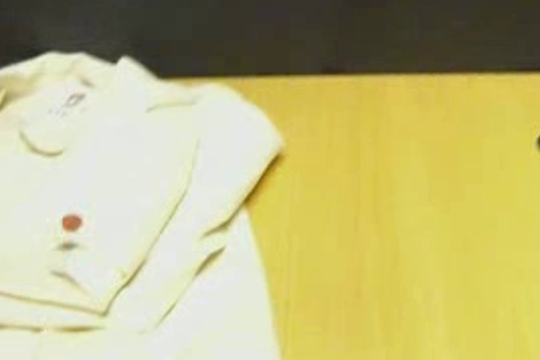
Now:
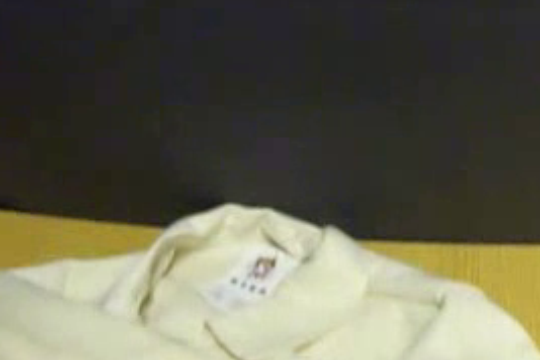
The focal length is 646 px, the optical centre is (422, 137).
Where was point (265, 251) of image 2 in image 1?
[78, 89]
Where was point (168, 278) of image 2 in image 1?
out of view
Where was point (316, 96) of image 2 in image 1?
out of view
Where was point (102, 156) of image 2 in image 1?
out of view
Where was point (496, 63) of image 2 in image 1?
out of view
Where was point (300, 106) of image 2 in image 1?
out of view
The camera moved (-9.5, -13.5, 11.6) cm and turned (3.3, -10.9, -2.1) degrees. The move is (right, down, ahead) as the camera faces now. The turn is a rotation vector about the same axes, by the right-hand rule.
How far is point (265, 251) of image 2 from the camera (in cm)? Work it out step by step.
In image 1: (78, 89)
Lens distortion: too large to triangulate
Depth ≈ 49.8 cm
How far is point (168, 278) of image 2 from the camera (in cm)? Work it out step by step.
In image 1: out of view, so can't triangulate
Depth ≈ 47.5 cm
